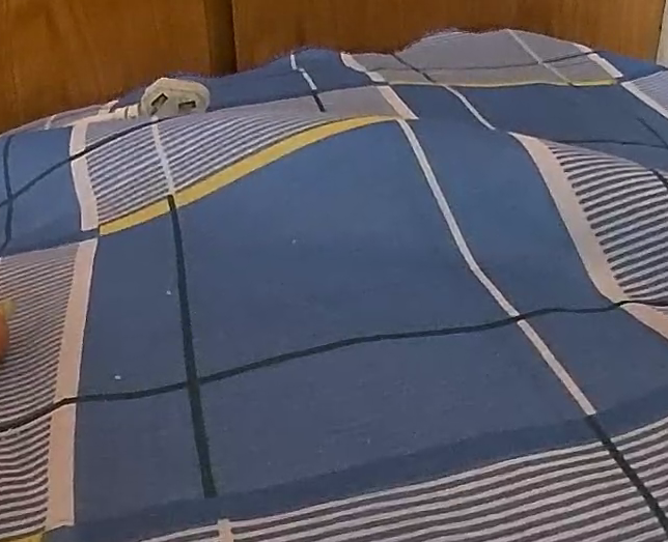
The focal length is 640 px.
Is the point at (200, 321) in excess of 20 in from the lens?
No.
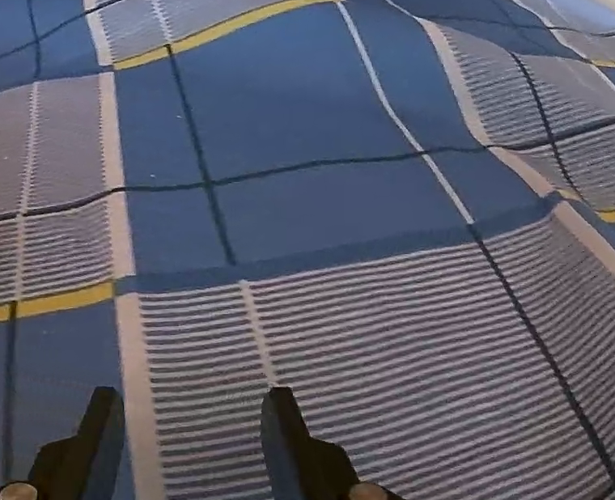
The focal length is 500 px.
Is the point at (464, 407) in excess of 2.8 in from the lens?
Yes.
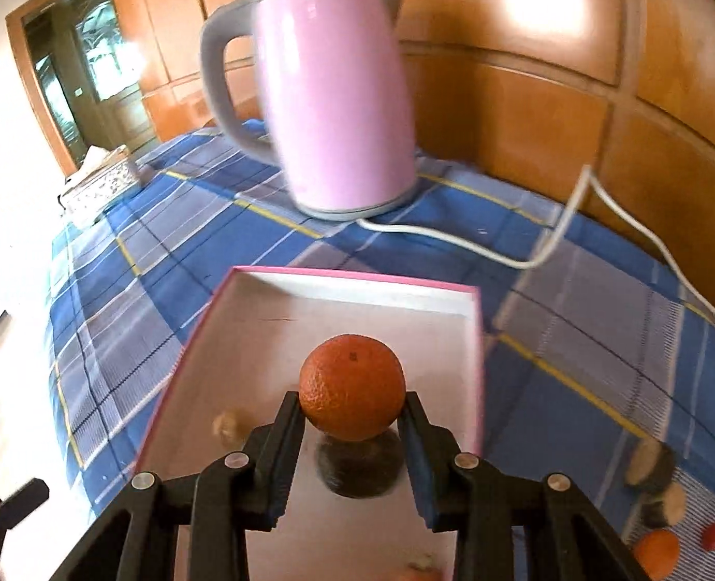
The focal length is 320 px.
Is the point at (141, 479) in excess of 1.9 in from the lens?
Yes.
